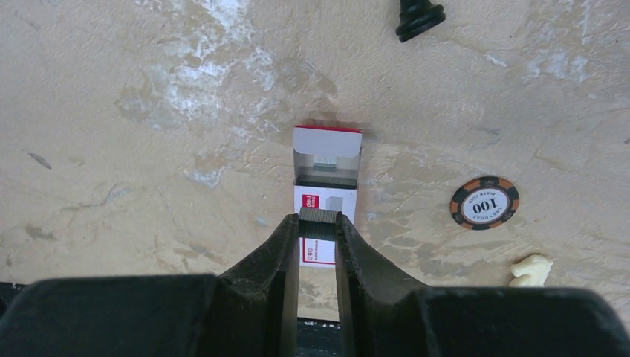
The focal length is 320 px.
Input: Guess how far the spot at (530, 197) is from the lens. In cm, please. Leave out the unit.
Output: 19.5
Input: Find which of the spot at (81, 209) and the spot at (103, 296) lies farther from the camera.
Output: spot at (81, 209)
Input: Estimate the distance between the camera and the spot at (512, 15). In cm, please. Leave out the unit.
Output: 14.3
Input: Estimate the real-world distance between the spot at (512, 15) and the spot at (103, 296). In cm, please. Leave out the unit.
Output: 17.7
